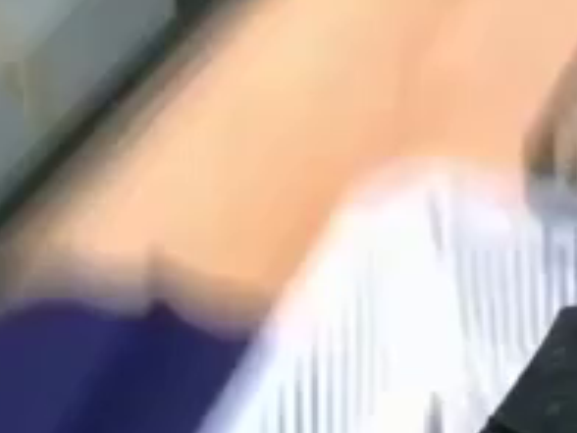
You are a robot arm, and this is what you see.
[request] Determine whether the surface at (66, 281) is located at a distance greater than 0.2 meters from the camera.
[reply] yes
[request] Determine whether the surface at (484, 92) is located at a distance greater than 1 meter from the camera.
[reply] no
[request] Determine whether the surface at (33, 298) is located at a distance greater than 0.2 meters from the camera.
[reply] yes
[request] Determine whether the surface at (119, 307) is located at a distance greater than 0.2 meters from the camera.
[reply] yes
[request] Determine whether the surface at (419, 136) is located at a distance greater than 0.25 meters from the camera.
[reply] yes
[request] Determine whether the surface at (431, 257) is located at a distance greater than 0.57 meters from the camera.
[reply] no
